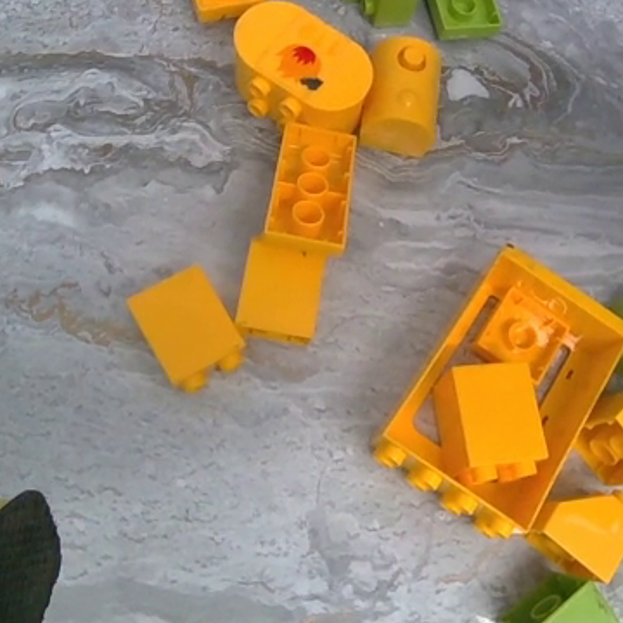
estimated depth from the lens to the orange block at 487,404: 0.258 m.
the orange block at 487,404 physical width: 0.039 m.
